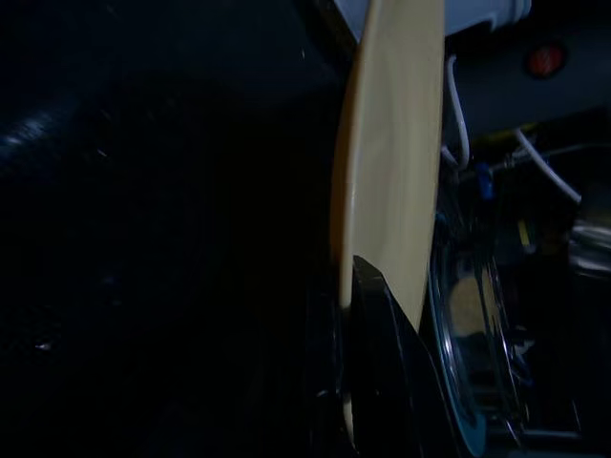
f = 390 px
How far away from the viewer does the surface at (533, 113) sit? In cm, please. It's 43.6 cm away.
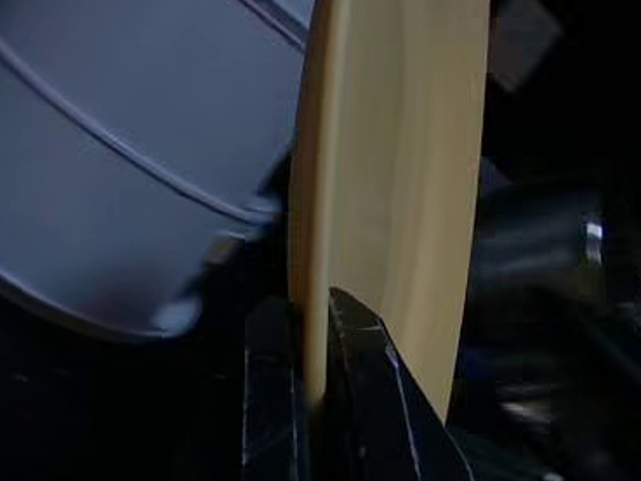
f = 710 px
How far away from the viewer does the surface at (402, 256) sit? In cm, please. It's 21.3 cm away.
